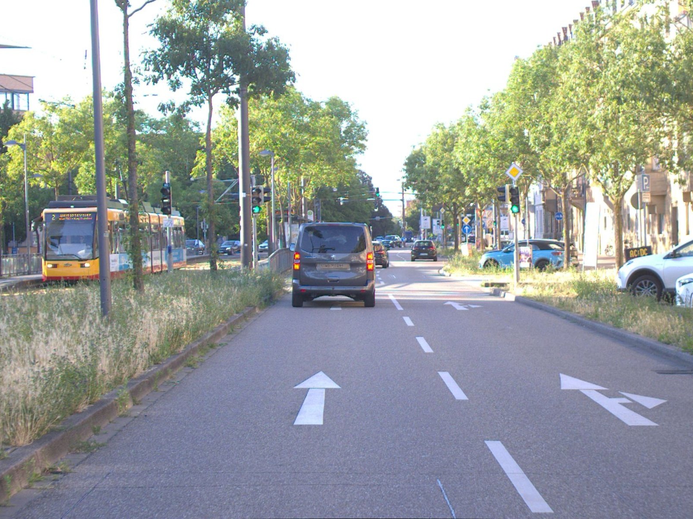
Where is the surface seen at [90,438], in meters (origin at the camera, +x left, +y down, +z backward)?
(1.86, 1.29, -10.81)

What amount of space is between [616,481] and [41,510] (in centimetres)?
359

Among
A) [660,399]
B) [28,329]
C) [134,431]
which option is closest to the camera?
[134,431]

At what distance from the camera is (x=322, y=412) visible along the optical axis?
1302 centimetres

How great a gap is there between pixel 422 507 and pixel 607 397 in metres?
6.41

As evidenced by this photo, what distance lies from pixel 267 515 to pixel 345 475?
1.56 metres

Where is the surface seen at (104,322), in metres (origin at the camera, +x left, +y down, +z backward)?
(2.68, 0.70, -16.43)

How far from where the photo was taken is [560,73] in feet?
194

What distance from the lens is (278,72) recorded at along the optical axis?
36476 millimetres

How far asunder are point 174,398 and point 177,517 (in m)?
5.99

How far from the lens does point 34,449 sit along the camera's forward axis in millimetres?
9782

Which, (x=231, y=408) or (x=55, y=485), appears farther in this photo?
(x=231, y=408)

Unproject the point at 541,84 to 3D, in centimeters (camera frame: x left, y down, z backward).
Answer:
(-776, -694, -5898)

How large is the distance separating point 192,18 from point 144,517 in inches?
1138

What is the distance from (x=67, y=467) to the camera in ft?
31.9

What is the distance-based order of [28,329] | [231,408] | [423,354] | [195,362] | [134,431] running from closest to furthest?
[134,431], [231,408], [28,329], [195,362], [423,354]

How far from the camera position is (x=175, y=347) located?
1662cm

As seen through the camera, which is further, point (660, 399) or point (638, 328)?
point (638, 328)

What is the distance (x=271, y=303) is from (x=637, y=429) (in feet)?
62.1

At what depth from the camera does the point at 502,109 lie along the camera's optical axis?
71.6 metres

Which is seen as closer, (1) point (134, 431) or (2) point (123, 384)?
(1) point (134, 431)

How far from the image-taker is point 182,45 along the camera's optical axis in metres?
36.8

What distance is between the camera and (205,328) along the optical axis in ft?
65.4
